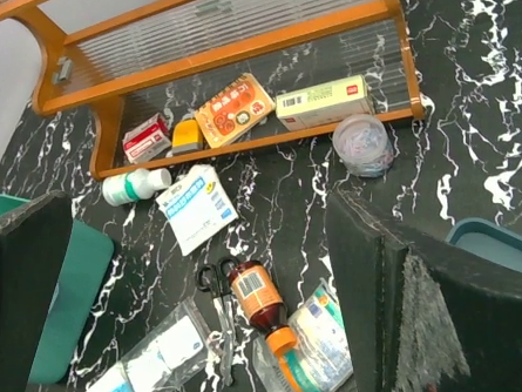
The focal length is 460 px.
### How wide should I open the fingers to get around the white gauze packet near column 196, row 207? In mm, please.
Around 87 millimetres, I'd say.

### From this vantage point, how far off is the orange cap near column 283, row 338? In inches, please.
Around 18.5 inches.

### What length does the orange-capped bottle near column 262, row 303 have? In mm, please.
I'd put the orange-capped bottle near column 262, row 303 at 104 millimetres.

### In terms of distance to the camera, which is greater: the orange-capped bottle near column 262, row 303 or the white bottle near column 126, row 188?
The white bottle is the more distant one.

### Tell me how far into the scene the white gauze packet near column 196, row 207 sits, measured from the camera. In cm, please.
Around 62.5 centimetres.

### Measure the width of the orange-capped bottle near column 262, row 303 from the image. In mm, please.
About 41 millimetres across.

